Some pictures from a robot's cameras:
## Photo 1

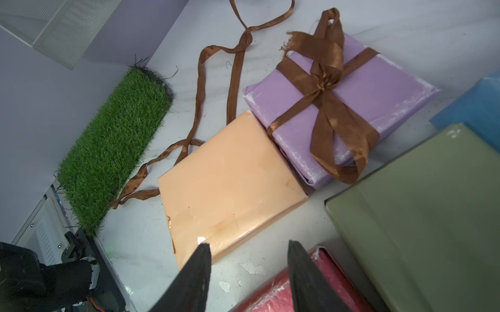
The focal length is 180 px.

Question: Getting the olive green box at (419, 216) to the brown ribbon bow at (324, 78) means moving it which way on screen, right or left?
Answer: left

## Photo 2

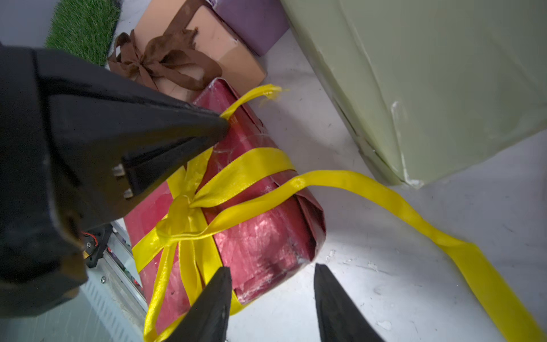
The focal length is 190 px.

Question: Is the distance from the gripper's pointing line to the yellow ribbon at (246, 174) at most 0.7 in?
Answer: no

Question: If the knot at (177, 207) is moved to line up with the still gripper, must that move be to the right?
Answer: yes

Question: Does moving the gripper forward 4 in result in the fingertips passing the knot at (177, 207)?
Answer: yes

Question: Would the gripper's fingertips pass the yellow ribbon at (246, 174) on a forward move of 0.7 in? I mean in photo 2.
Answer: no

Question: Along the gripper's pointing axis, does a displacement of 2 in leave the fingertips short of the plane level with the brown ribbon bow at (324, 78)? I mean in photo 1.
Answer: yes

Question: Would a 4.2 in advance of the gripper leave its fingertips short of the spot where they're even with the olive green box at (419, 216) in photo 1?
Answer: no

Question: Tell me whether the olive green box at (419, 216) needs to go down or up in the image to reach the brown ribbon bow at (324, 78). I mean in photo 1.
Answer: up

